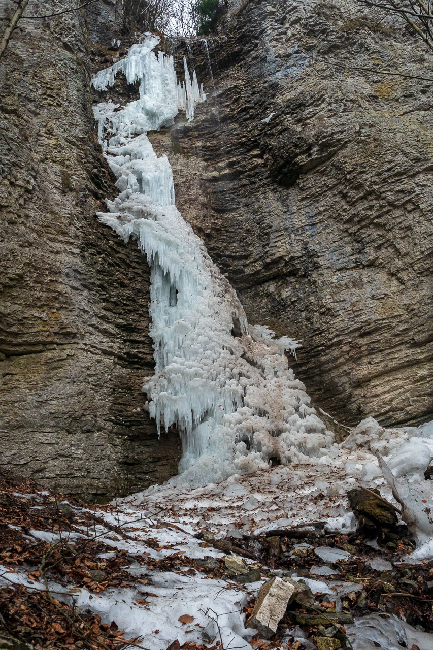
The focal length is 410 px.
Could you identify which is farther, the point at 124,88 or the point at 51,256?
the point at 124,88

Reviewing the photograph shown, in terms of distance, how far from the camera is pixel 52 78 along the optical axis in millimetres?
9422

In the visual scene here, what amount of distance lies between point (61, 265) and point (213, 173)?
606 centimetres

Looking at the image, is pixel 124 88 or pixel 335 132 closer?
pixel 335 132

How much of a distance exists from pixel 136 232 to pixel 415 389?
6.54 meters

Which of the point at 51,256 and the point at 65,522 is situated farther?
the point at 51,256

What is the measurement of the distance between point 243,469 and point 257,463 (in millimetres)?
247

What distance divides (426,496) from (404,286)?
220 inches

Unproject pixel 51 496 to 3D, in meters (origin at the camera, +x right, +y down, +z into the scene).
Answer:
(-1.82, 1.89, 4.57)

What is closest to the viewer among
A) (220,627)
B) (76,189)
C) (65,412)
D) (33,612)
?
(33,612)

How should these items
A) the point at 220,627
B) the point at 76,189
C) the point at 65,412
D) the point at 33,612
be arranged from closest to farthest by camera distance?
1. the point at 33,612
2. the point at 220,627
3. the point at 65,412
4. the point at 76,189

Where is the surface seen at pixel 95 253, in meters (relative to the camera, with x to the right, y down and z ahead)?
(-2.36, -1.39, 8.11)

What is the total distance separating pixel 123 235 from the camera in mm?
8992

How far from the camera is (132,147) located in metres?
11.4

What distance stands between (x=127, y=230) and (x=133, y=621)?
789 cm

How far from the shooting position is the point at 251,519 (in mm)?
4707

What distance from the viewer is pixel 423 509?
3570mm

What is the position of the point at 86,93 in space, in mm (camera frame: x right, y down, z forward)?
(-3264, -5820, 10422)

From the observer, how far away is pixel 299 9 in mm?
11648

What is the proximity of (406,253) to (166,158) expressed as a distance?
264 inches

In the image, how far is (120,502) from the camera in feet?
20.0

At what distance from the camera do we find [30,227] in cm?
712

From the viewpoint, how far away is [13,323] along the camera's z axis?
253 inches
